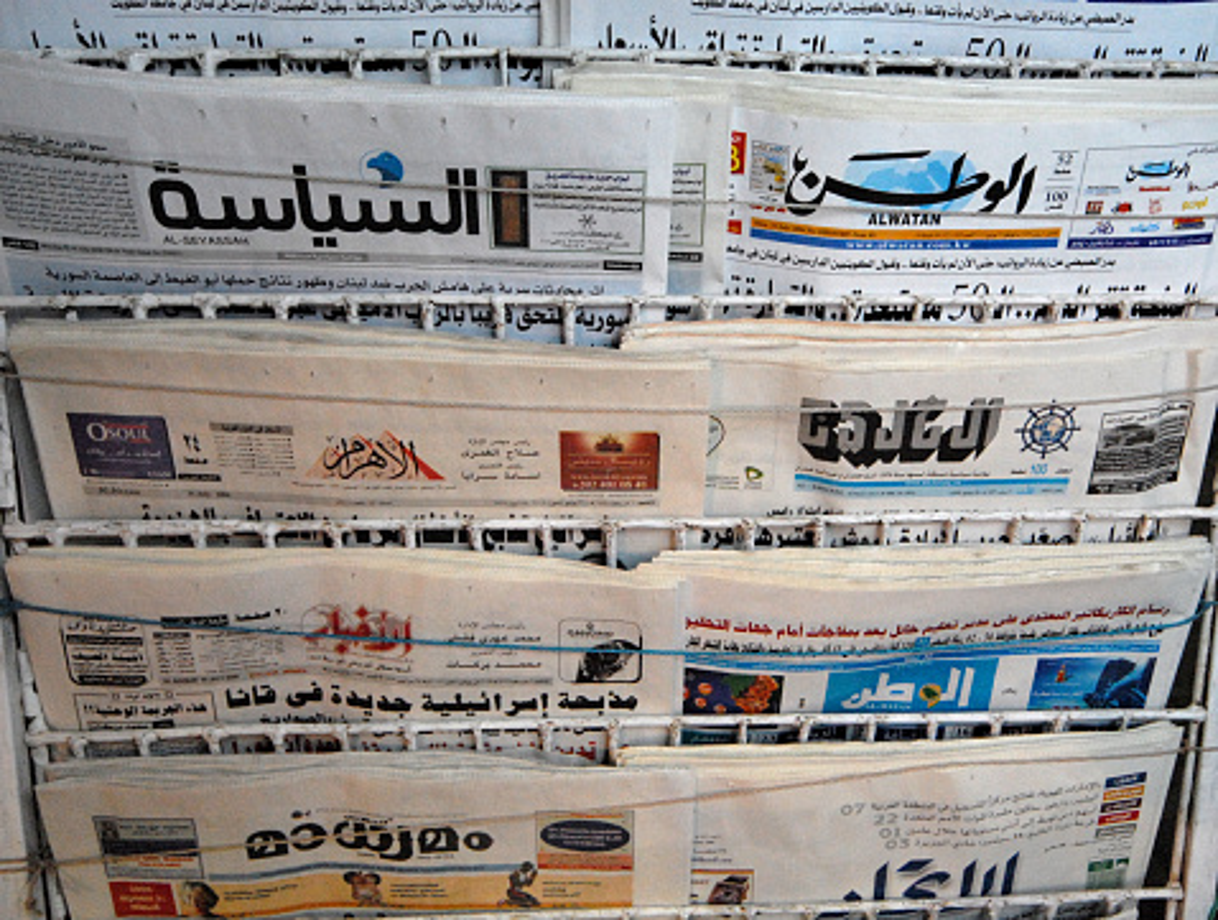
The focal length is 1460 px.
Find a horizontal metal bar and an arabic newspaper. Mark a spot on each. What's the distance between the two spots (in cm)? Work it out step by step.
Horizontal metal bar: pixel (617, 727), depth ~ 86.2 cm
Arabic newspaper: pixel (352, 424), depth ~ 79.6 cm
Offset in the image plane ~ 22.9 cm
Depth offset = 86.2 - 79.6 = 6.6 cm
Straight-line distance = sqrt(offset in the image plane**2 + depth offset**2) = sqrt(22.9**2 + 6.6**2) = 23.8 cm
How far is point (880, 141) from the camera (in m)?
0.762
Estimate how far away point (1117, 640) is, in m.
0.868
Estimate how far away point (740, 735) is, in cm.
87.6
